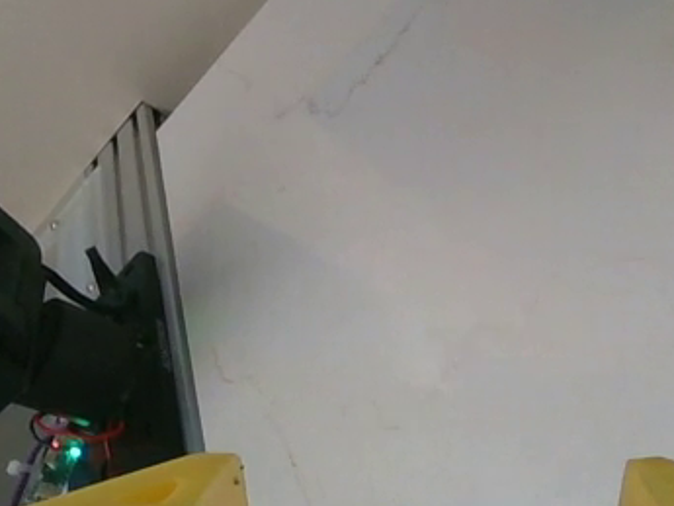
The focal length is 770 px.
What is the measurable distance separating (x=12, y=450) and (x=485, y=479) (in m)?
0.421

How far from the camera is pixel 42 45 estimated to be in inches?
25.81

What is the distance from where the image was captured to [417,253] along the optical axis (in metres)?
0.351

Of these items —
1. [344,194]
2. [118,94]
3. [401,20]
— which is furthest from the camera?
[118,94]

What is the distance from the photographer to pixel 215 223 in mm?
510

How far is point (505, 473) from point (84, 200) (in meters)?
0.536

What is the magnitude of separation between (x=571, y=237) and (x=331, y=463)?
141 mm

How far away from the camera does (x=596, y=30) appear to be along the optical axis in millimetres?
325

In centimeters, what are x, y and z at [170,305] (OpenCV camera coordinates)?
(-10.4, 3.3, 50.3)

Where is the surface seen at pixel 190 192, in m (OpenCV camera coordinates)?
(-0.103, -0.044, 0.559)

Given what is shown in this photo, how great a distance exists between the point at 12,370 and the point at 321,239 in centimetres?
17.3

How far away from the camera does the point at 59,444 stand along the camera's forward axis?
0.488 meters

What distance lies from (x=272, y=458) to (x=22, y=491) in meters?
0.233

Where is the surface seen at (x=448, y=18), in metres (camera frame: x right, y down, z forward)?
(0.062, -0.130, 0.413)

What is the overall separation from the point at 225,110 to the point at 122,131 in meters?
0.180

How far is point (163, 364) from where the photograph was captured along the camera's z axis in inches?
18.41

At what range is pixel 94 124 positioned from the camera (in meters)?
0.711

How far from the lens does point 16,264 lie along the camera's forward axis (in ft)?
1.430

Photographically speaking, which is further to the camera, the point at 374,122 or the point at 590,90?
the point at 374,122

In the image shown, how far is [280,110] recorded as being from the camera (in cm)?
51.4

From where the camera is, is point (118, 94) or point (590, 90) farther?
point (118, 94)

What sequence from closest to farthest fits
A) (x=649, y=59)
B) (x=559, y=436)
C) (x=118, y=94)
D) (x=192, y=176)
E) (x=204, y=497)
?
(x=204, y=497) → (x=559, y=436) → (x=649, y=59) → (x=192, y=176) → (x=118, y=94)

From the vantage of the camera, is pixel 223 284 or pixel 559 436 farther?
pixel 223 284
